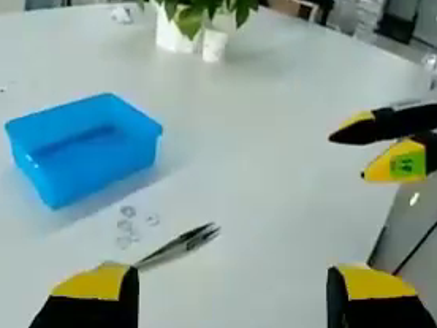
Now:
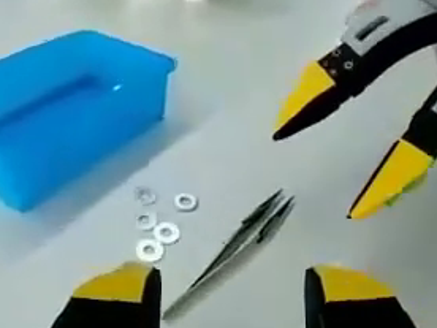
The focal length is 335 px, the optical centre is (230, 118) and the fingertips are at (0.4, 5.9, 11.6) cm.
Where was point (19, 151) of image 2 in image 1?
[58, 171]
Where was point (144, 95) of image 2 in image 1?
[141, 148]
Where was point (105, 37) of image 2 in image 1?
[120, 100]
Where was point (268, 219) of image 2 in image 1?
[195, 238]
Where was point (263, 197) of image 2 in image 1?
[202, 224]
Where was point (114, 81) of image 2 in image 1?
[124, 134]
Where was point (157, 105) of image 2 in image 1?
[150, 155]
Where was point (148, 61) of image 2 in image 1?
[146, 124]
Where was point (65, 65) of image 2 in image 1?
[93, 117]
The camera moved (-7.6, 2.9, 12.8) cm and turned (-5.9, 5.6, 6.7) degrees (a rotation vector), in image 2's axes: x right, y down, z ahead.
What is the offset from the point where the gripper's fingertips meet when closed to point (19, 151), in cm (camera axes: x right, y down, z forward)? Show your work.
Same point in image 1: (58, 171)
Lens distortion: too large to triangulate
Estimated depth ≈ 15.4 cm
Right of the camera ≈ -11.3 cm
Down from the camera ≈ 1.8 cm
Offset = (right, down, depth) − fingertips = (-11.3, 1.8, 15.4) − (0.4, 5.9, 11.6) = (-11.7, -4.1, 3.8) cm
Would the fingertips close on that exact spot? no
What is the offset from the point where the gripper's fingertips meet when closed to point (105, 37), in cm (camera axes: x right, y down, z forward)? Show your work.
Same point in image 1: (120, 100)
Lens distortion: too large to triangulate
Estimated depth ≈ 29.5 cm
Right of the camera ≈ -11.8 cm
Down from the camera ≈ -7.6 cm
Offset = (right, down, depth) − fingertips = (-11.8, -7.6, 29.5) − (0.4, 5.9, 11.6) = (-12.2, -13.5, 17.9) cm
Would the fingertips close on that exact spot? no
